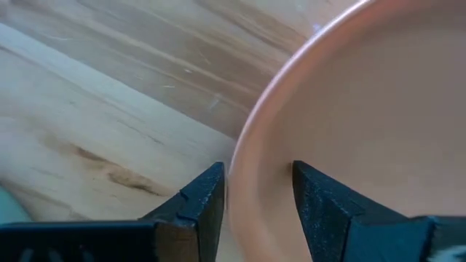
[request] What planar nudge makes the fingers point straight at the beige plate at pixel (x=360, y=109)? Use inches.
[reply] Right 1.6 in / up 1.2 in.
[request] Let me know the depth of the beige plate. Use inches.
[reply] 3.9 in.
